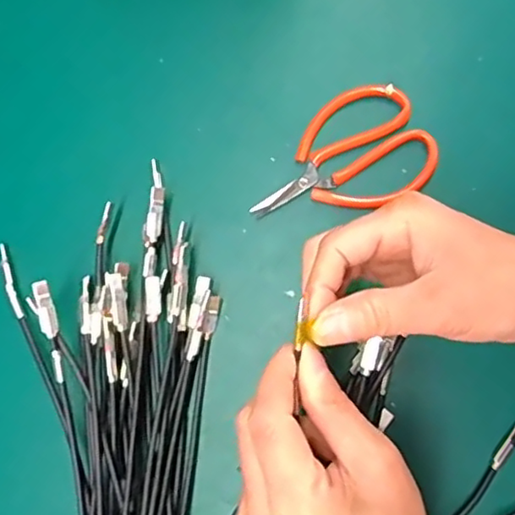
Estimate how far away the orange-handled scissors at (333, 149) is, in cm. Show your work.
Edge pixels: (249, 211), (429, 133)
Real size parallel to the image plane ≈ 12.1 cm
Size in the image = √((429 - 249)² + (211 - 133)²) = 196 px
Focal length ≈ 610 px
Distance = focal length · real size / size in the image = 610 · 12.1 / 196 = 37.7 cm
